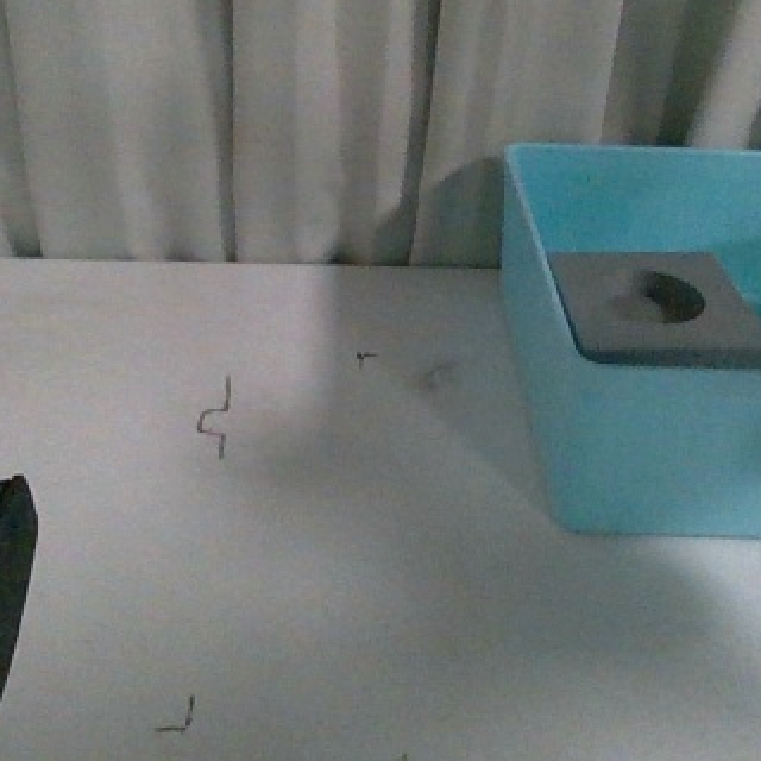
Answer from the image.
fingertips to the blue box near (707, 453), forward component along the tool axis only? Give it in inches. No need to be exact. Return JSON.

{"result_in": 9}

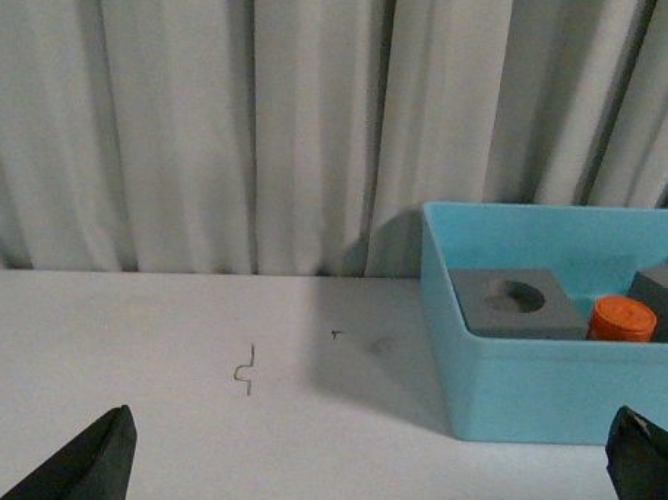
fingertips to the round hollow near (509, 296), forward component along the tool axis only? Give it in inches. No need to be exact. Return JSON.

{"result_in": 14}

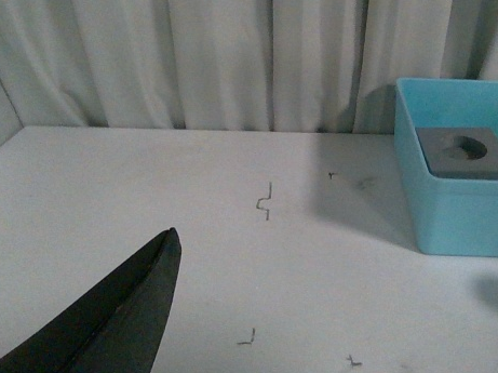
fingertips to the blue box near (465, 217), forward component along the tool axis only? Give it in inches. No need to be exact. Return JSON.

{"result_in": 9}

